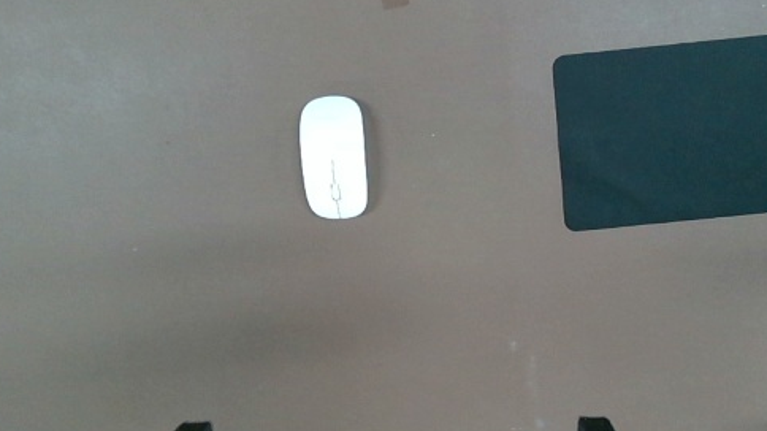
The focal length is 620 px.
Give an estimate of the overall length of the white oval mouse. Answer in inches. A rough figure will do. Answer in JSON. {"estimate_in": 4}
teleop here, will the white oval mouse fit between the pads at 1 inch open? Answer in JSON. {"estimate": false}
